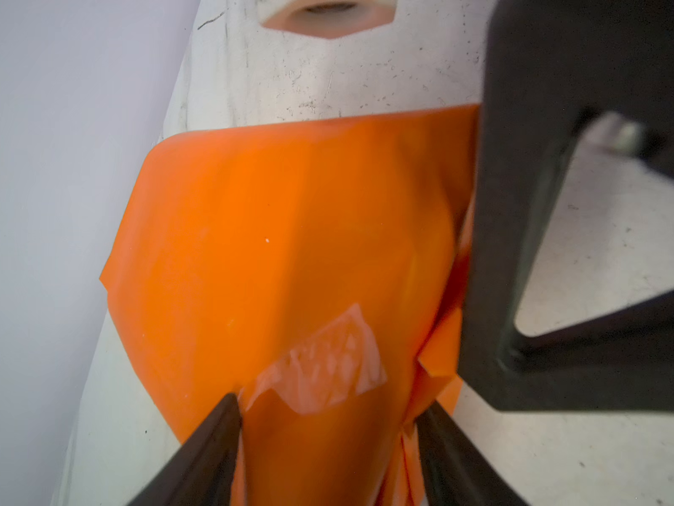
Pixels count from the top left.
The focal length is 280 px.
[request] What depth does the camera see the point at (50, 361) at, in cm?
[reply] around 36.4 centimeters
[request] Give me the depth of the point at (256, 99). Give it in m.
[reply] around 0.276 meters
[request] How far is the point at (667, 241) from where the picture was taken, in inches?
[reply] around 4.1 inches
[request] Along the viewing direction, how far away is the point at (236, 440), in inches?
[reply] around 3.4 inches
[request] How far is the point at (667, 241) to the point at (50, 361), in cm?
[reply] around 57.3 centimeters
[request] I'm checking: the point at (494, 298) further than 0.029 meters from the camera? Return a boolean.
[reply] true
